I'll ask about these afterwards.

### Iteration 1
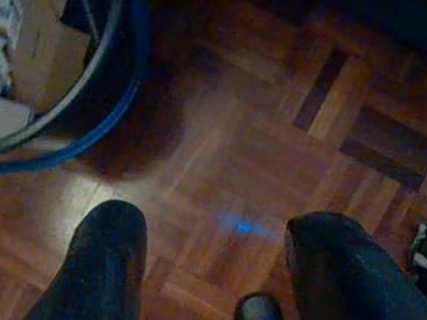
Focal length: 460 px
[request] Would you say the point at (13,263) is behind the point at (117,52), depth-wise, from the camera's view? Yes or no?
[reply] Yes
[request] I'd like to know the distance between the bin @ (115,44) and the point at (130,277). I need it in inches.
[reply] Roughly 12.9 in
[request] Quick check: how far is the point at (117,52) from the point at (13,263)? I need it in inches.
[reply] Roughly 15.0 in

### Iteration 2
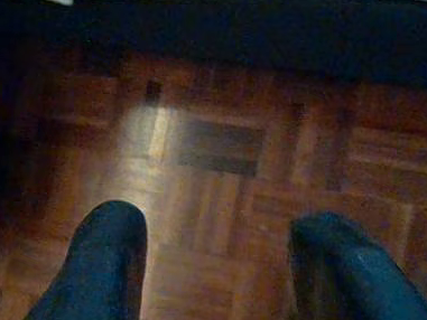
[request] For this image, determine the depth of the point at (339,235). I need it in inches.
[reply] Roughly 3.3 in
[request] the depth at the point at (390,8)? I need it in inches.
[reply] Roughly 18.4 in
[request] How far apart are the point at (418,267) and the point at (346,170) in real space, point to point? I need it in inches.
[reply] Roughly 6.7 in
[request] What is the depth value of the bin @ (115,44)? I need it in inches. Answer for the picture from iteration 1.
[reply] Roughly 14.7 in
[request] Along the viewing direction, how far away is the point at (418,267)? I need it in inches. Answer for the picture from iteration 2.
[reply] Roughly 25.7 in
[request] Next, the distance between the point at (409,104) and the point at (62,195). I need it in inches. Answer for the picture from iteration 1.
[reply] Roughly 19.4 in
